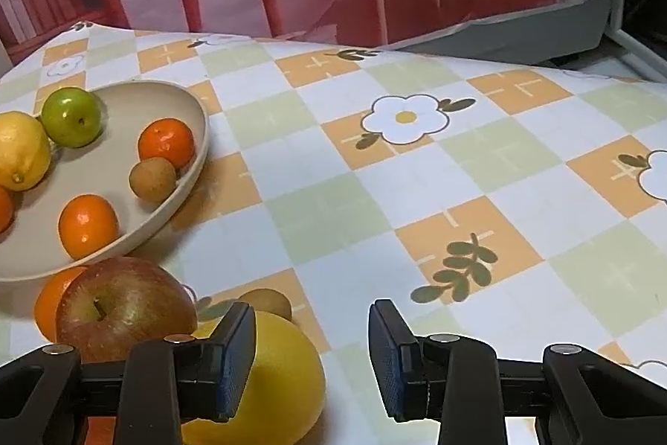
In the image, going from the plate at (x=28, y=253) to the small brown fruit at (x=152, y=178), is the direction up or down? Up.
As the image shows it, is the small brown fruit at (x=152, y=178) left or right of the large yellow citrus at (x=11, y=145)? Right.
The large yellow citrus is fixed in place. Closer to the camera or farther from it: which way does the apple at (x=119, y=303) have to go to reach it? Farther.
Which horizontal direction does the plate at (x=28, y=253) take toward the small brown fruit at (x=152, y=178) in this image, right or left? Right.
